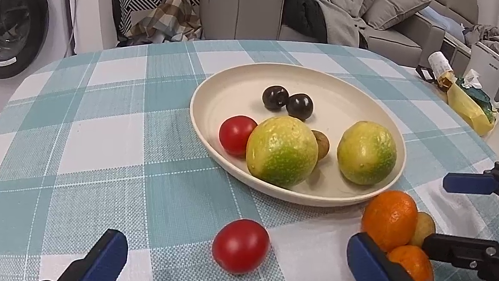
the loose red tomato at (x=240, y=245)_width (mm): 31
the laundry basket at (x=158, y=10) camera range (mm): 1260
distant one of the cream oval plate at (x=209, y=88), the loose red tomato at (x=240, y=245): cream oval plate
